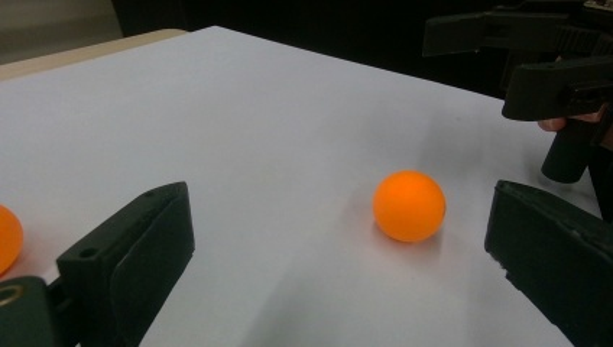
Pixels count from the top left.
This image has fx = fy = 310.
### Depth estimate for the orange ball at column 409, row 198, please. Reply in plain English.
Approximately 165 mm.

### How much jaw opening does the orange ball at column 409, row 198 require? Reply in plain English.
About 38 mm, judging by the image.

